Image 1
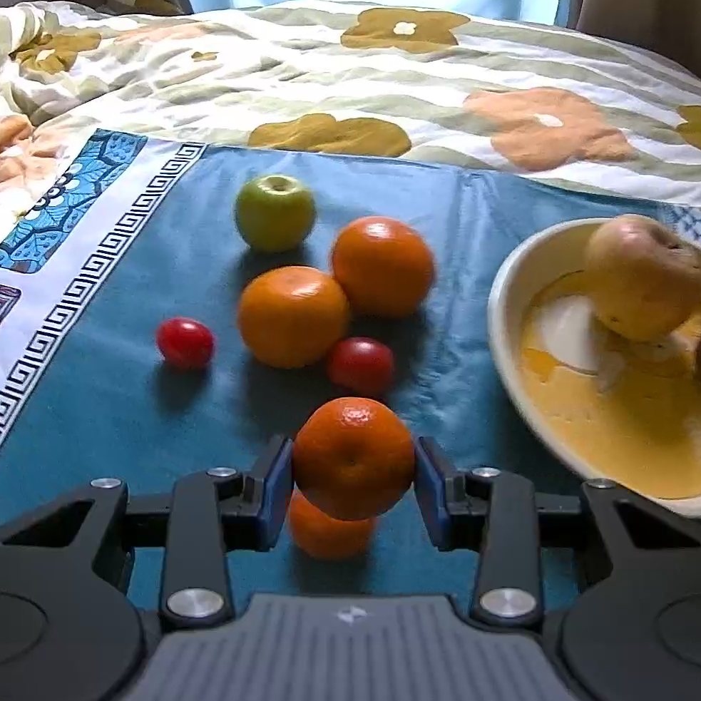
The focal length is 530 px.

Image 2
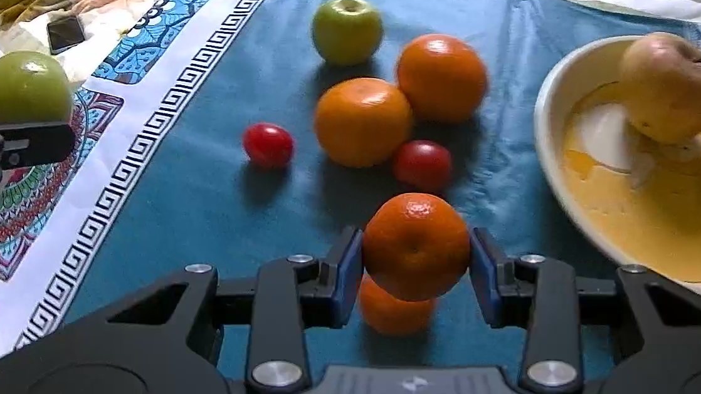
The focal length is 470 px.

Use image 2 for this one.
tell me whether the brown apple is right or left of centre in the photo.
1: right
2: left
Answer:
1: right
